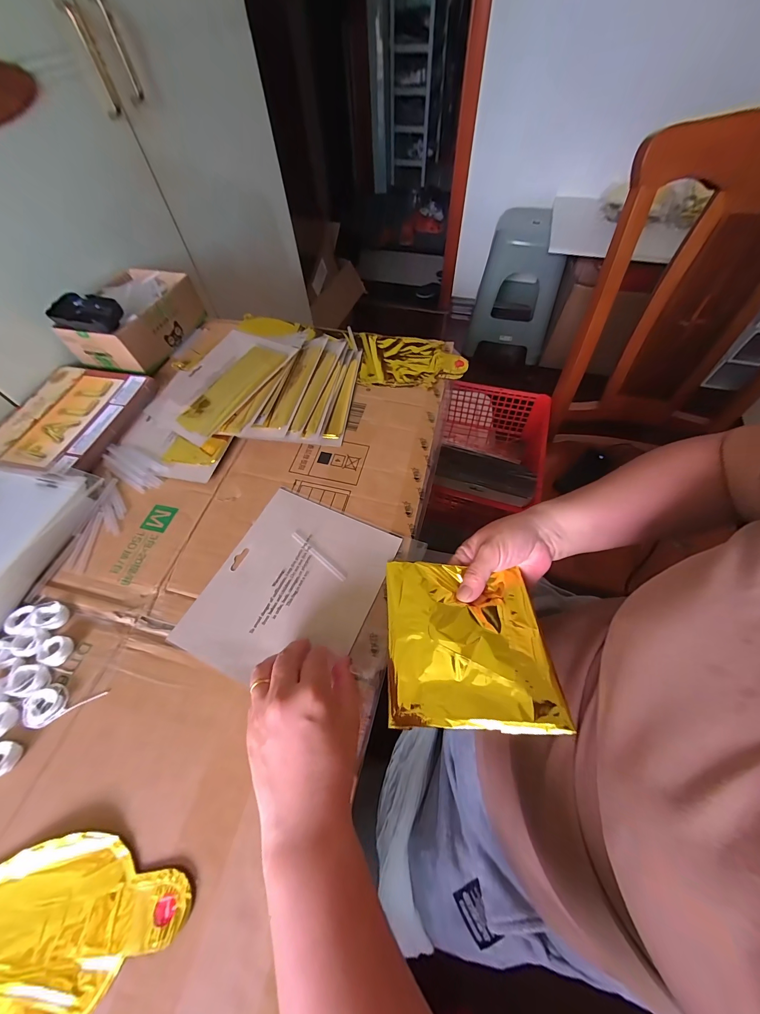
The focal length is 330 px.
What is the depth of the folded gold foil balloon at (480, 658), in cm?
29.9
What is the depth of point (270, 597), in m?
0.34
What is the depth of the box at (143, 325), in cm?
54.9
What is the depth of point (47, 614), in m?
0.33
